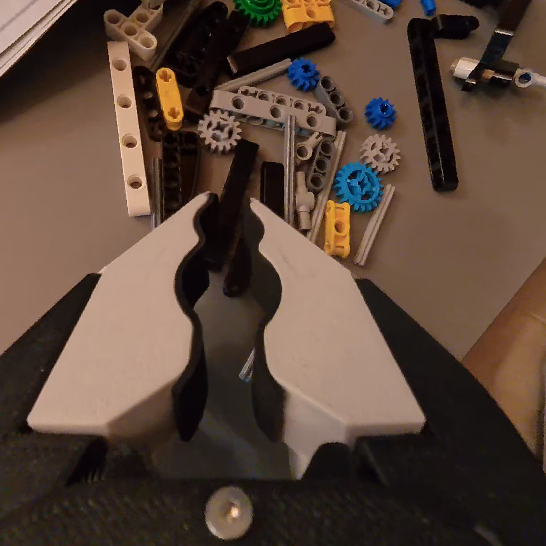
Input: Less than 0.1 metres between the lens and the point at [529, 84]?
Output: No
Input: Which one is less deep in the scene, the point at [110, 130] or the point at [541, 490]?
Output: The point at [541, 490]
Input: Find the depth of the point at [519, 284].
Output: Around 0.195 metres
